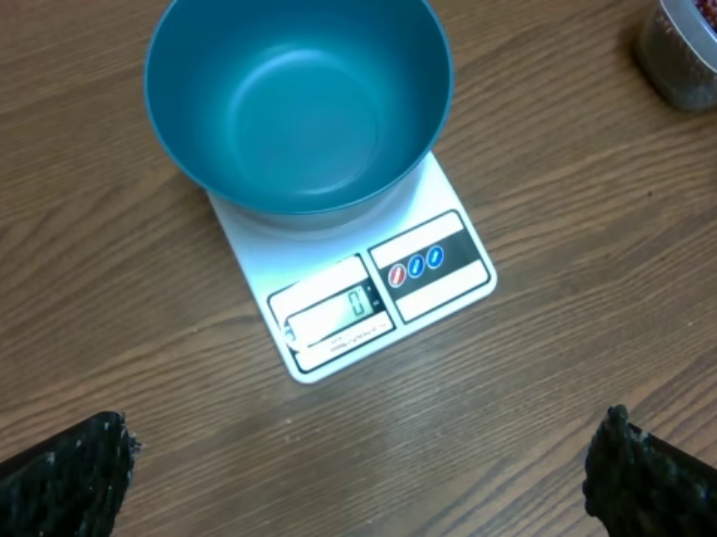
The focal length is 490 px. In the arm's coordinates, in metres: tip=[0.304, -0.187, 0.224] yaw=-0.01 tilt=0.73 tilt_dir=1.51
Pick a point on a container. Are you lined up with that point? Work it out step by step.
Container: at (702, 75)
Where the gripper would land if lowered vertically: (349, 416)
Gap right in the image ≈ 0.243 m
Gap up in the image ≈ 0.232 m
Image right, in the arm's axes = (cos(yaw), sin(yaw)) = (cos(-0.01), sin(-0.01)) = (1.000, -0.010)
Image up, in the arm's axes = (-sin(yaw), cos(yaw)) = (0.010, 1.000)
Move = gap right × image right + gap up × image up = 0.243 × (1.000, -0.010) + 0.232 × (0.010, 1.000) = (0.245, 0.230) m
Target = tip + move = (0.304, -0.187) + (0.245, 0.230) = (0.549, 0.043) m
Distance to move = √(0.245² + 0.230²) = 0.336 m
Lined up (within 0.02 m)? 0.336 ≥ 0.02, so no
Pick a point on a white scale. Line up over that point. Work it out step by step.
White scale: at (360, 281)
Where the gripper would land if lowered vertically: (349, 416)
Gap right in the image ≈ 0.005 m
Gap up in the image ≈ 0.086 m
Image right, in the arm's axes = (cos(yaw), sin(yaw)) = (cos(-0.01), sin(-0.01)) = (1.000, -0.010)
Image up, in the arm's axes = (-sin(yaw), cos(yaw)) = (0.010, 1.000)
Move = gap right × image right + gap up × image up = 0.005 × (1.000, -0.010) + 0.086 × (0.010, 1.000) = (0.006, 0.086) m
Target = tip + move = (0.304, -0.187) + (0.006, 0.086) = (0.310, -0.101) m
Distance to move = √(0.006² + 0.086²) = 0.086 m
Already lined up (within 0.02 m)? 0.086 ≥ 0.02, so no
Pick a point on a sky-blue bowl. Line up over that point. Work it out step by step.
Sky-blue bowl: at (298, 87)
Where the gripper would land if lowered vertically: (349, 416)
Gap right in the image ≈ -0.039 m
Gap up in the image ≈ 0.214 m
Image right, in the arm's axes = (cos(yaw), sin(yaw)) = (cos(-0.01), sin(-0.01)) = (1.000, -0.010)
Image up, in the arm's axes = (-sin(yaw), cos(yaw)) = (0.010, 1.000)
Move = gap right × image right + gap up × image up = -0.039 × (1.000, -0.010) + 0.214 × (0.010, 1.000) = (-0.037, 0.214) m
Target = tip + move = (0.304, -0.187) + (-0.037, 0.214) = (0.267, 0.027) m
Distance to move = √((-0.037)² + 0.214²) = 0.217 m
Already lined up (within 0.02 m)? 0.217 ≥ 0.02, so no
